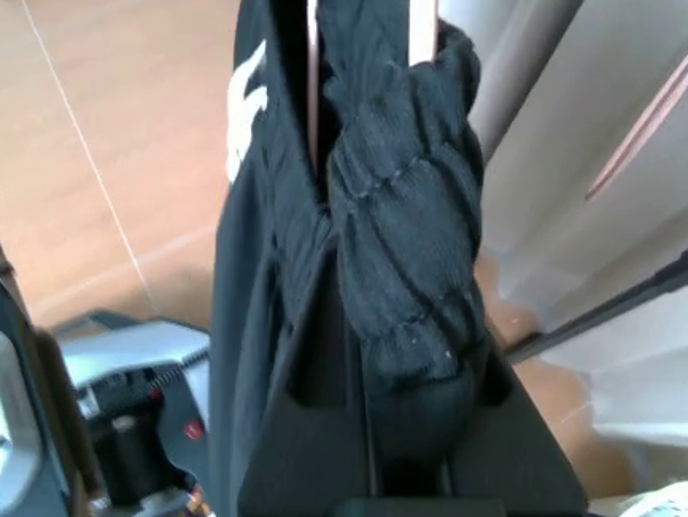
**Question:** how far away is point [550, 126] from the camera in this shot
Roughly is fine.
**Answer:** 85 cm, roughly.

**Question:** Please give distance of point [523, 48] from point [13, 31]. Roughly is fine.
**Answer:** ~151 cm

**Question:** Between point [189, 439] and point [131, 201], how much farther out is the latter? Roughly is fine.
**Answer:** 46 cm behind.

